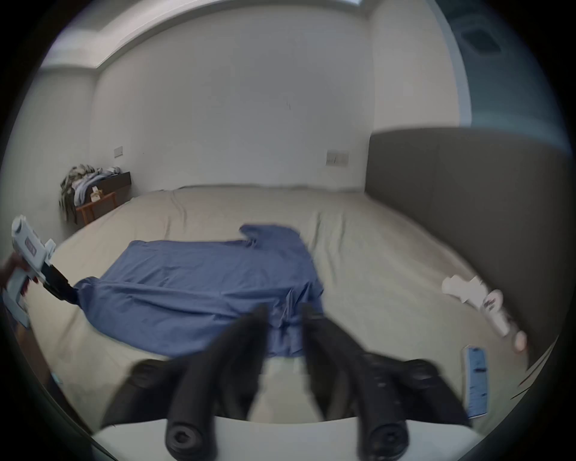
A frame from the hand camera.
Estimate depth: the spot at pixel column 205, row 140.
45 inches
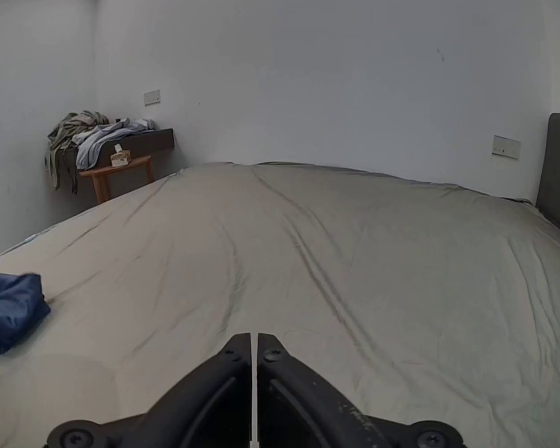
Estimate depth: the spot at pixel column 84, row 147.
43 inches
